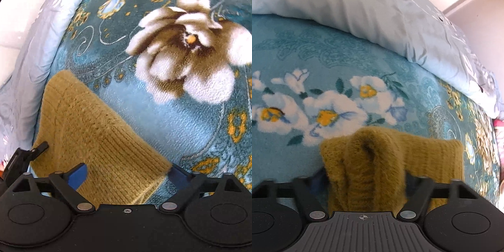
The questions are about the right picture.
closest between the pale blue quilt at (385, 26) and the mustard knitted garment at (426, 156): the mustard knitted garment
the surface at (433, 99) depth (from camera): 316 mm
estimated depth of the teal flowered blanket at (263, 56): 136 mm
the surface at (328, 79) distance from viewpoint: 183 mm
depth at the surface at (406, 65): 296 mm
